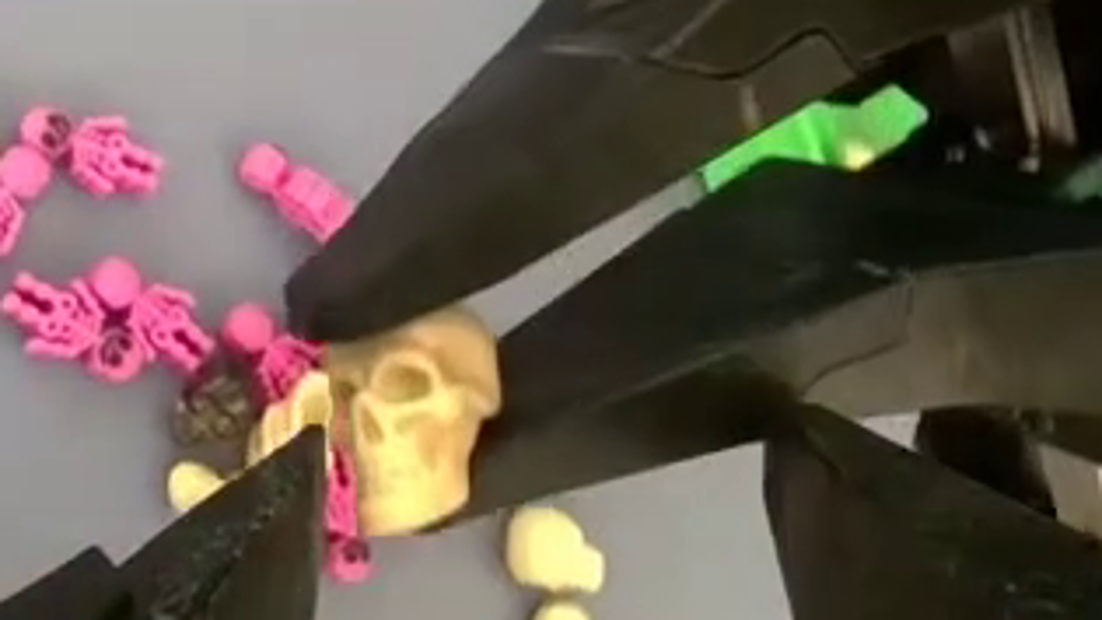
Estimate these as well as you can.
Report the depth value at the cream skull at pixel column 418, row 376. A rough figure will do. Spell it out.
Ten centimetres.
